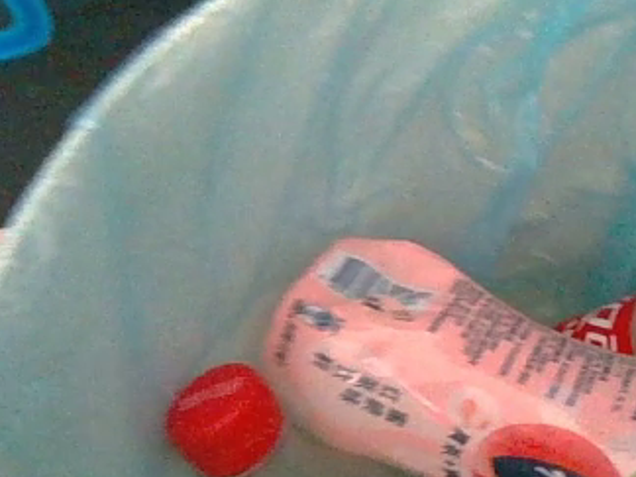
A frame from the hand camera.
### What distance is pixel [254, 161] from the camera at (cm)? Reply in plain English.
The camera sees pixel [254, 161] at a depth of 20.3 cm.

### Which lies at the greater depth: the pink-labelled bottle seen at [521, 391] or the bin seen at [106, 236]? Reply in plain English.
Between the pink-labelled bottle seen at [521, 391] and the bin seen at [106, 236], the object deeper in the scene is the pink-labelled bottle.

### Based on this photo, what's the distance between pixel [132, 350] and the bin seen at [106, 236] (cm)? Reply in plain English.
distance from pixel [132, 350] to the bin seen at [106, 236] is roughly 3.1 cm

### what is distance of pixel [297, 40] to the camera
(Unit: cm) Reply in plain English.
The camera is separated from pixel [297, 40] by 19.0 cm.

